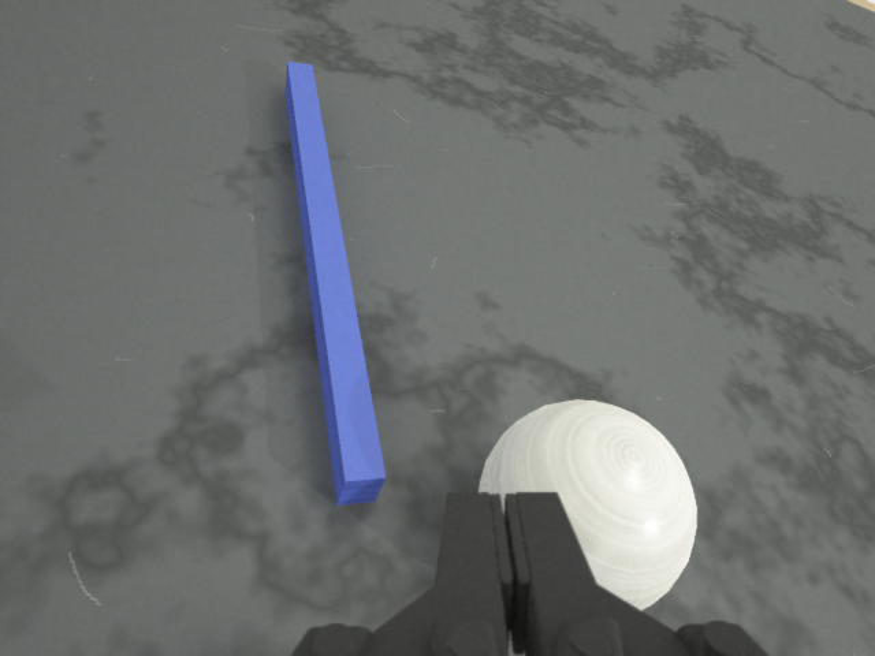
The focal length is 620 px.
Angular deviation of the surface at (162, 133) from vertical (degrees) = 90
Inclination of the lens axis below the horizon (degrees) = 48
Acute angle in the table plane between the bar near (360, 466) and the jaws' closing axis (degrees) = 78
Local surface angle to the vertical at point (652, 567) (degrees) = 40
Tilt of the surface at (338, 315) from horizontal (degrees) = 0
